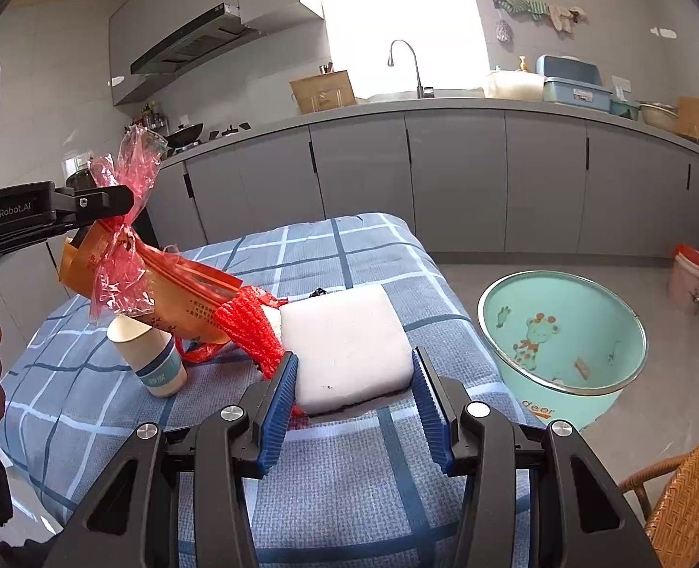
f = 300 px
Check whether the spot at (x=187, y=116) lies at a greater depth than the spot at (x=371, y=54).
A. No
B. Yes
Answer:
B
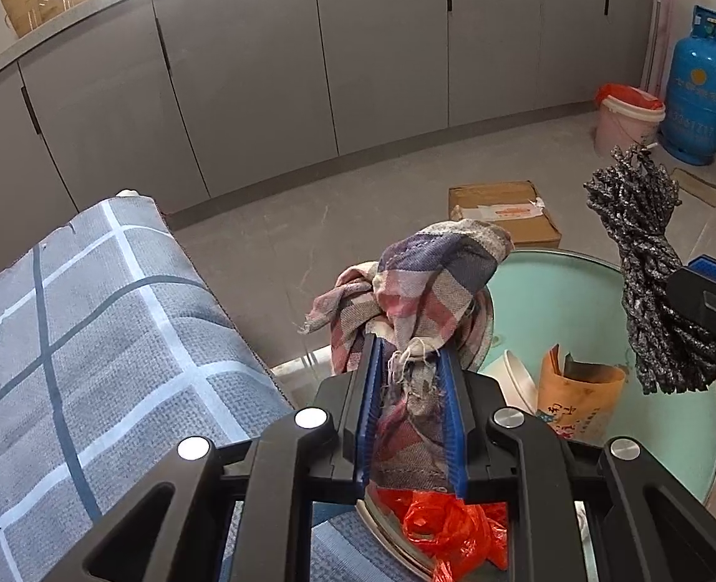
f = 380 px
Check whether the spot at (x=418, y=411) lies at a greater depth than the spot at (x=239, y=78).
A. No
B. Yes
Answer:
A
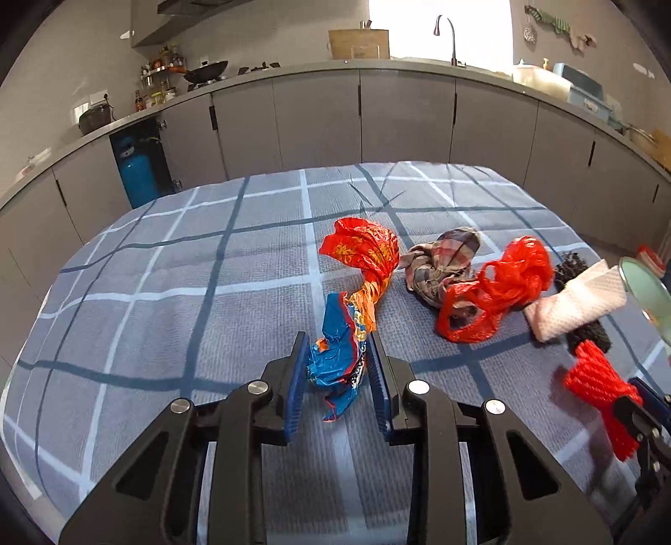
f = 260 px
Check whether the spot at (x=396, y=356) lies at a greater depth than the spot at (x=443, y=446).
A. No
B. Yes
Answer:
B
